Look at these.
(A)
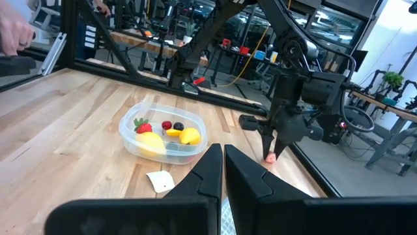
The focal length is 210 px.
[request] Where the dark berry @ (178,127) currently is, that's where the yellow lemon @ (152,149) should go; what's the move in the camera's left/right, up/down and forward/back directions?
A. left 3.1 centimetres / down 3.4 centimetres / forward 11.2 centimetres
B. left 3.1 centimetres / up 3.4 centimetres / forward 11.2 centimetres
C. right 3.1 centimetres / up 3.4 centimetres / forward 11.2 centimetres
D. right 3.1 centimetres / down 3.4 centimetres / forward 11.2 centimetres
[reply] C. right 3.1 centimetres / up 3.4 centimetres / forward 11.2 centimetres
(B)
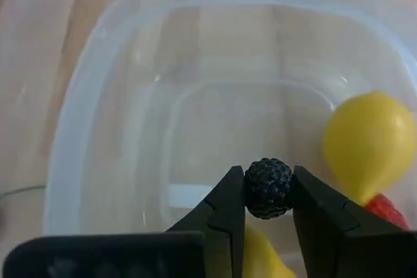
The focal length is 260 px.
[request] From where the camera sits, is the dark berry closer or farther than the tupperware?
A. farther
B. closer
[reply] B. closer
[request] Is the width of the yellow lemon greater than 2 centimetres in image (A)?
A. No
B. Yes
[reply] B. Yes
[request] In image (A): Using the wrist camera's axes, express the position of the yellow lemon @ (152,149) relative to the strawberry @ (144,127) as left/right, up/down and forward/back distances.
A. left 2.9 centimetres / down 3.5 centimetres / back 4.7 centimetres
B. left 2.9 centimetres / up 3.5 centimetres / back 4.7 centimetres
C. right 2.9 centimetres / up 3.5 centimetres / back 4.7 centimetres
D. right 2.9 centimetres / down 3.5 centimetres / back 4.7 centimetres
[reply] D. right 2.9 centimetres / down 3.5 centimetres / back 4.7 centimetres
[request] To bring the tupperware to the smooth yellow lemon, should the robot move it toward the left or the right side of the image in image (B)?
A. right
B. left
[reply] A. right
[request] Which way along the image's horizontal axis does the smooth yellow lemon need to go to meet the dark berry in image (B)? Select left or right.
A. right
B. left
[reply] B. left
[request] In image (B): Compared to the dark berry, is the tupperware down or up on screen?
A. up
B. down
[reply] A. up
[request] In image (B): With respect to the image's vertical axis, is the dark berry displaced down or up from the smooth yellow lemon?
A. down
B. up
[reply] A. down
